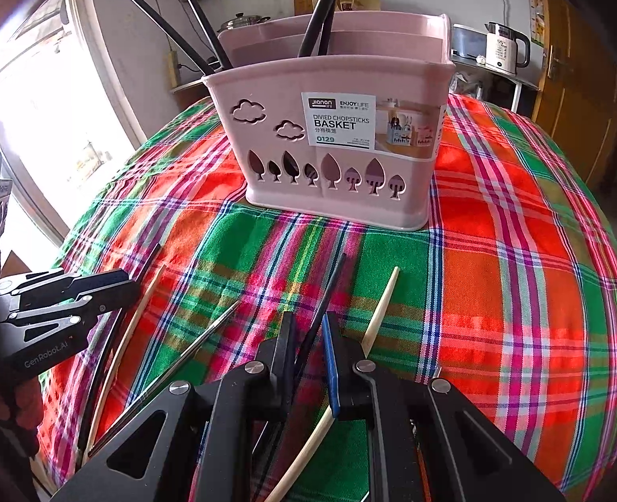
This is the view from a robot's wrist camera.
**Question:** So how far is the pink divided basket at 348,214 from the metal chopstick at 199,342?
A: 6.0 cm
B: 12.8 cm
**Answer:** B

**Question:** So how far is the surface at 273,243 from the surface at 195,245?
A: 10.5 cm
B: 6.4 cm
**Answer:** B

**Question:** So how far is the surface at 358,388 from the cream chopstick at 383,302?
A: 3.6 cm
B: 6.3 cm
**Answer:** B

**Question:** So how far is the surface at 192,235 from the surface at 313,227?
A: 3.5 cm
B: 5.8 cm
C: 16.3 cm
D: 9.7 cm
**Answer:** D

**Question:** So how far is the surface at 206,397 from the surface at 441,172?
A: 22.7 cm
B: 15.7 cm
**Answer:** A

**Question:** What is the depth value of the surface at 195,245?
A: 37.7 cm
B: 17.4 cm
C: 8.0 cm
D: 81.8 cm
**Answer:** B

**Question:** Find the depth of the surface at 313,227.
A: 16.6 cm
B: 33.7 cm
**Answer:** A

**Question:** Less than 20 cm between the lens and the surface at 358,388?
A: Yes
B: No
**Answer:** A

